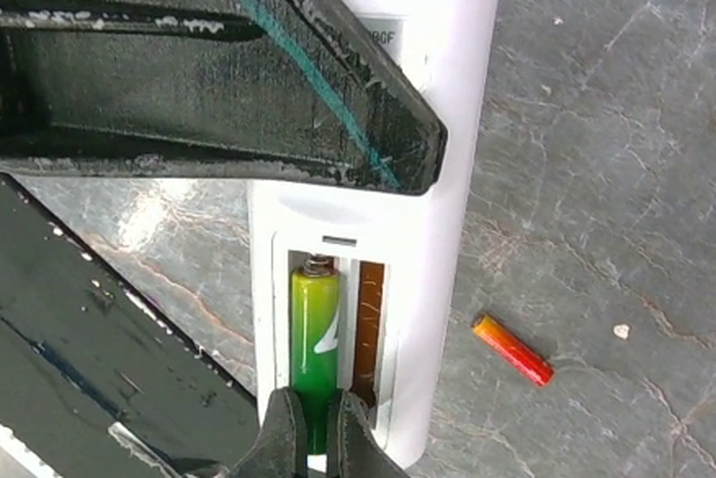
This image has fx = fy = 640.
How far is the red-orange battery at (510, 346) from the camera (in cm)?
29.7
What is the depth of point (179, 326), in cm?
32.4
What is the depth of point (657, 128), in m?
0.262
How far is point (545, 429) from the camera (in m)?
0.310
